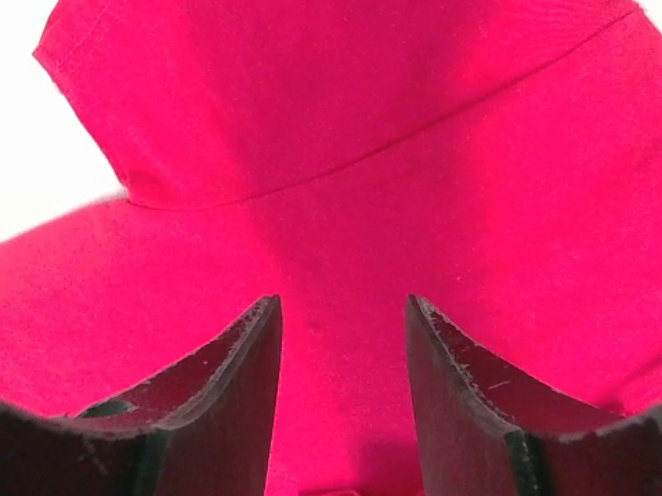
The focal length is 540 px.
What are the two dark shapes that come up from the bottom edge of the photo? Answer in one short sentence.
They are the fingers of a gripper.

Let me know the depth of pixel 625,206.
I'd say 7.3 inches.

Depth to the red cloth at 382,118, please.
Roughly 8.3 inches.

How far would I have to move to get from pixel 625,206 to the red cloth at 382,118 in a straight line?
roughly 3.7 inches

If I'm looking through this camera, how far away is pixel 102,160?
It's 10.9 inches away.

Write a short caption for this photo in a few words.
Gripper above bright red fabric

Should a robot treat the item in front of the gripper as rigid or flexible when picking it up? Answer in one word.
Flexible

